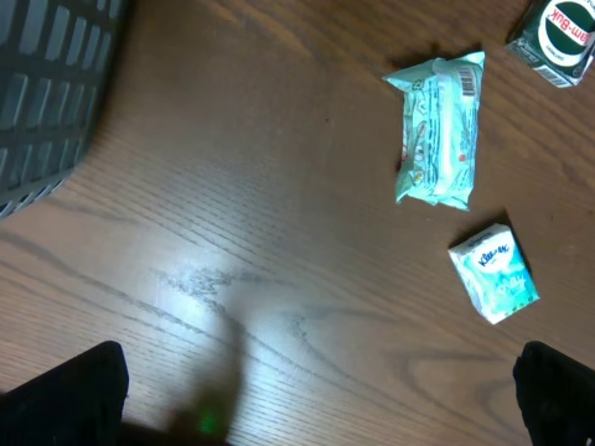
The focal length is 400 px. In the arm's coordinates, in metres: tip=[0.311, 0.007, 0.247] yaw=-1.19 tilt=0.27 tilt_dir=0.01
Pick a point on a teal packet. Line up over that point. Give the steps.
Teal packet: at (440, 84)
Where the gripper would land: (287, 203)
Offset right in the picture ≈ 0.114 m
Offset up in the picture ≈ 0.094 m
Picture right, in the arm's axes = (cos(yaw), sin(yaw)) = (cos(-1.19), sin(-1.19)) = (0.372, -0.928)
Picture up, in the arm's axes = (-sin(yaw), cos(yaw)) = (0.928, 0.372)
Move = offset right · picture right + offset up · picture up = 0.114 · (0.372, -0.928) + 0.094 · (0.928, 0.372) = (0.130, -0.071) m
New position = tip + move = (0.311, 0.007) + (0.130, -0.071) = (0.441, -0.064) m
Distance to move = √(0.130² + (-0.071)²) = 0.148 m
Lined up before moving (within 0.02 m)? 0.148 ≥ 0.02, so no
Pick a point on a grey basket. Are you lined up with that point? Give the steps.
Grey basket: at (15, 55)
Where the gripper would land: (287, 203)
Offset right in the picture ≈ -0.118 m
Offset up in the picture ≈ 0.088 m
Picture right, in the arm's axes = (cos(yaw), sin(yaw)) = (cos(-1.19), sin(-1.19)) = (0.372, -0.928)
Picture up, in the arm's axes = (-sin(yaw), cos(yaw)) = (0.928, 0.372)
Move = offset right · picture right + offset up · picture up = -0.118 · (0.372, -0.928) + 0.088 · (0.928, 0.372) = (0.038, 0.142) m
New position = tip + move = (0.311, 0.007) + (0.038, 0.142) = (0.349, 0.149) m
Distance to move = √(0.038² + 0.142²) = 0.147 m
Lined up (within 0.02 m)? 0.147 ≥ 0.02, so no
